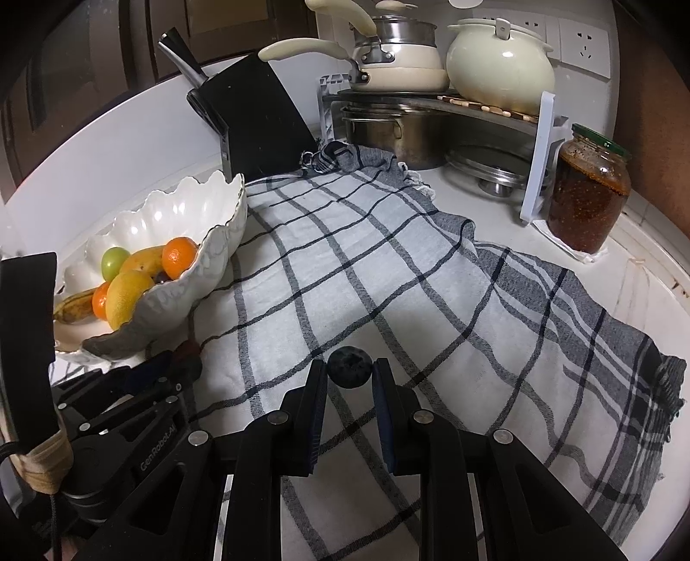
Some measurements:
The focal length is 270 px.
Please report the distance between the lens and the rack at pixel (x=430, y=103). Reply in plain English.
The rack at pixel (x=430, y=103) lies at roughly 261 millimetres from the camera.
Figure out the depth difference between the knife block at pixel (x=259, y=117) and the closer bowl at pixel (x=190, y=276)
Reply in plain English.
The extra depth of the knife block at pixel (x=259, y=117) over the bowl at pixel (x=190, y=276) is 154 millimetres.
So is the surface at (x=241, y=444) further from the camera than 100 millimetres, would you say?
no
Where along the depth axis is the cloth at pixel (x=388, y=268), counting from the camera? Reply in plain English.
The range from the camera to the cloth at pixel (x=388, y=268) is 229 millimetres.
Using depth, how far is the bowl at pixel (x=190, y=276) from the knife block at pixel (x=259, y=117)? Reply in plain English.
The direct distance between the bowl at pixel (x=190, y=276) and the knife block at pixel (x=259, y=117) works out to 300 millimetres.
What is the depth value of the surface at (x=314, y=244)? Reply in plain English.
Measured from the camera, the surface at (x=314, y=244) is 270 millimetres away.
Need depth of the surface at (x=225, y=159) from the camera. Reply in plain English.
Relative to the camera, the surface at (x=225, y=159) sits at a depth of 362 millimetres.
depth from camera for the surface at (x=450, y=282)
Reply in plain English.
The scene depth at the surface at (x=450, y=282) is 210 millimetres.
